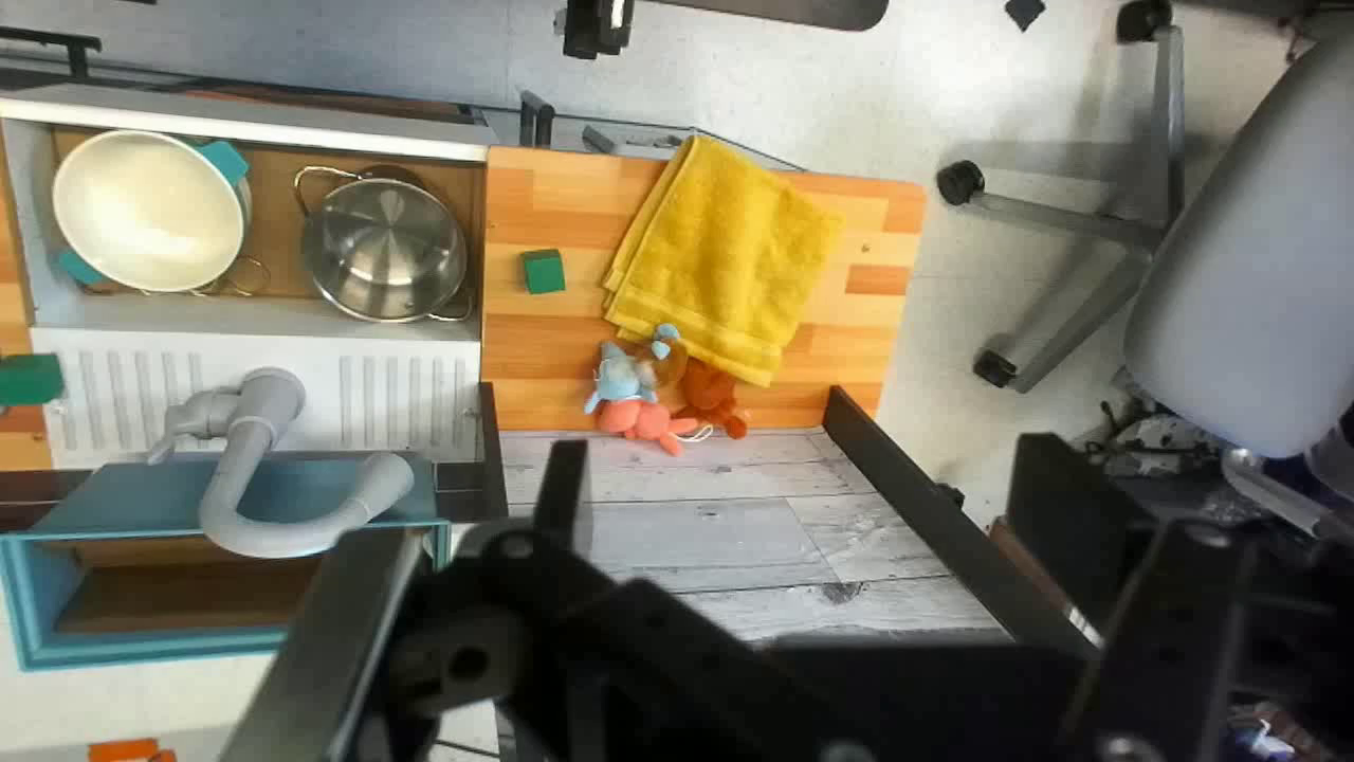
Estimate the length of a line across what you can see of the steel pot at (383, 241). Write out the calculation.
Physical size ≈ 12.7 cm
Edges: (302, 245), (464, 242)
Size in the image = sqrt((464 - 302)^2 + (245 - 242)^2) = 162 px
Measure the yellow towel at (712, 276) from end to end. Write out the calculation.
Physical size ≈ 15.8 cm
Edges: (684, 340), (762, 168)
Size in the image = sqrt((762 - 684)^2 + (340 - 168)^2) = 189 px
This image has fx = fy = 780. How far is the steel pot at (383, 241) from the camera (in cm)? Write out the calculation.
Distance from the camera = focal length * physical size / size in the image = 780 * 12.7 / 162 = 61.1 cm
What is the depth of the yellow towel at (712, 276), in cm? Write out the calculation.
Distance from the camera = focal length * physical size / size in the image = 780 * 15.8 / 189 = 65.2 cm
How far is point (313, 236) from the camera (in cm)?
62.3
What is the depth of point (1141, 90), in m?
1.345
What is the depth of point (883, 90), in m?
1.236
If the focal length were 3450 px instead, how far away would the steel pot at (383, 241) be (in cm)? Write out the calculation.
Distance from the camera = focal length * physical size / size in the image = 3450 * 12.7 / 162 = 270.5 cm
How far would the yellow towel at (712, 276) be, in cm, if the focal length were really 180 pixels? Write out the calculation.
Distance from the camera = focal length * physical size / size in the image = 180 * 15.8 / 189 = 15.0 cm
